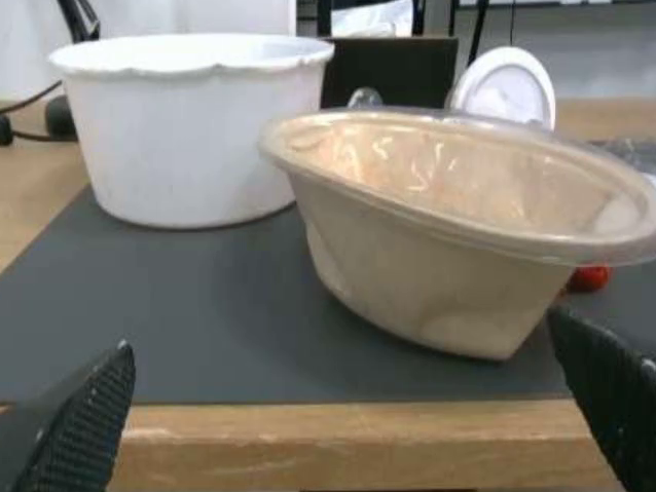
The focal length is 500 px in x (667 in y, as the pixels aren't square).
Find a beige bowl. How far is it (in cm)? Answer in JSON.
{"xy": [462, 254], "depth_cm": 20.3}
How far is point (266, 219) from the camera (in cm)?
39.8
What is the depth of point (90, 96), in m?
0.344
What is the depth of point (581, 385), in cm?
10.8
